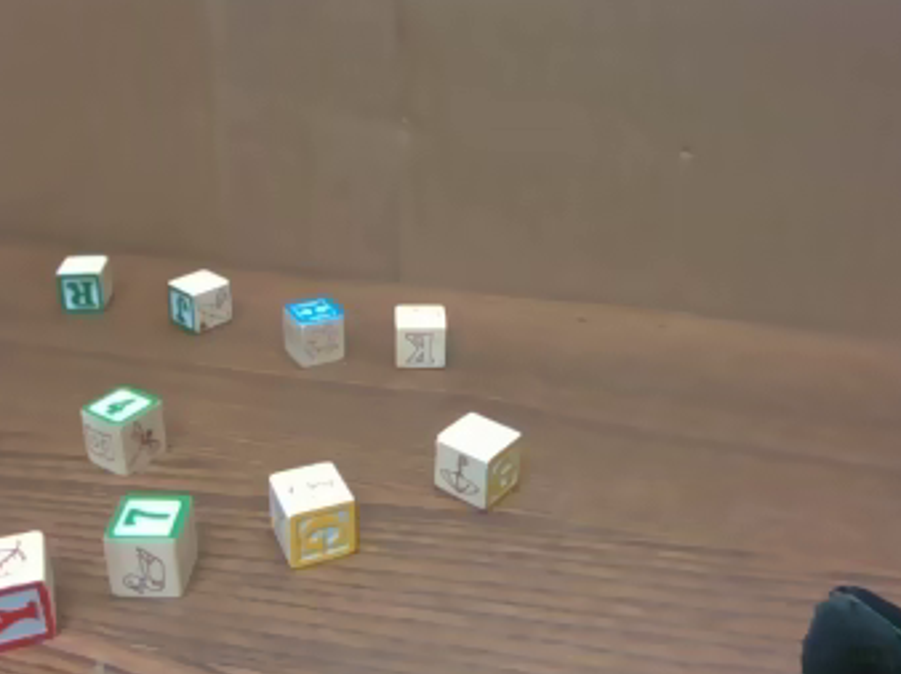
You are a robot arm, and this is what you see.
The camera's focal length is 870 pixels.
Which side of the red-edged block located at (9,611), left or right in the camera view, faces away from the pale cube located at (150,531)?
=> left
When pixel columns are numbered from the right, which object has the smaller column index, the pale cube located at (150,531) or the red-edged block located at (9,611)?
=> the pale cube
